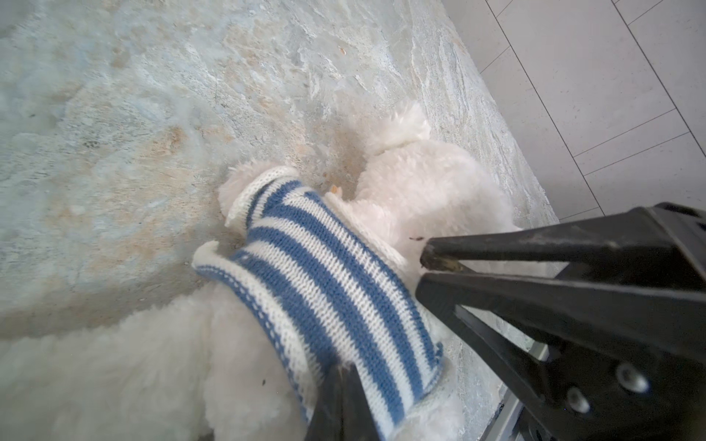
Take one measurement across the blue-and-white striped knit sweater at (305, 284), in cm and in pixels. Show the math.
True size ≈ 13.3 cm
Opposite edges: (240, 196), (403, 416)
Apparent size = √((403 − 240)² + (416 − 196)²) = 274 px
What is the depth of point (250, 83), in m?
0.218
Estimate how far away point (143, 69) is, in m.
0.178
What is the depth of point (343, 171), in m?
0.241
